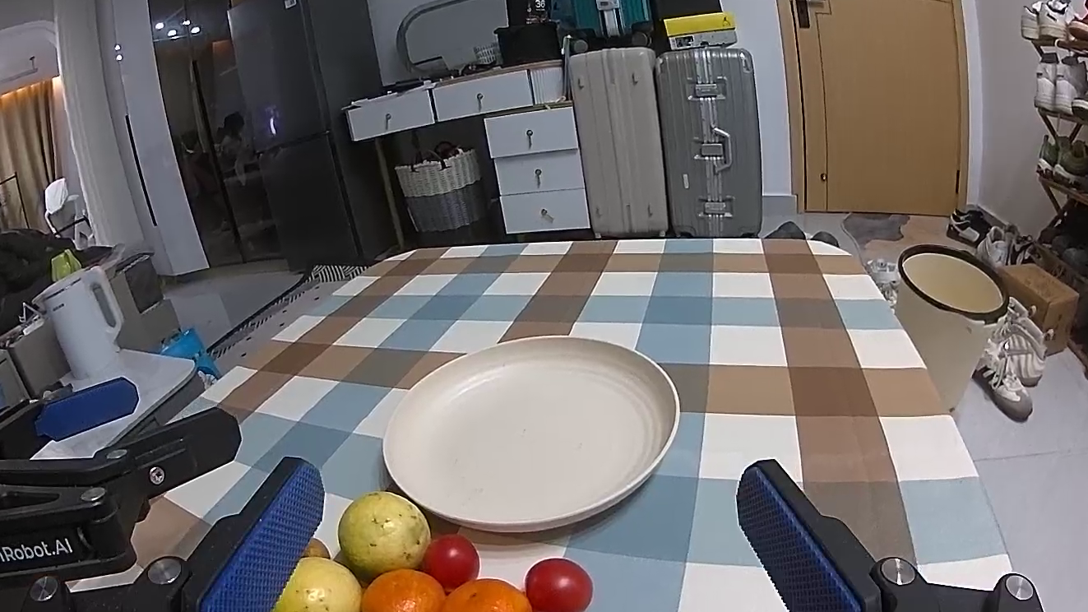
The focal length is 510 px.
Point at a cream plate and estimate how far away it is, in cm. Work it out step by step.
Position in the image: (531, 432)
Opposite edges: (386, 463), (678, 404)
Size in the image = √((678 - 386)² + (463 - 404)²) = 298 px
True size ≈ 20.1 cm
Depth = focal length · true size / size in the image = 510 · 20.1 / 298 = 34.4 cm
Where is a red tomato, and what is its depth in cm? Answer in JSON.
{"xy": [558, 588], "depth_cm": 21.6}
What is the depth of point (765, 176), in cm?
223.4
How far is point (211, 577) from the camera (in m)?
0.063
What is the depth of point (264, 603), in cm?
7.5
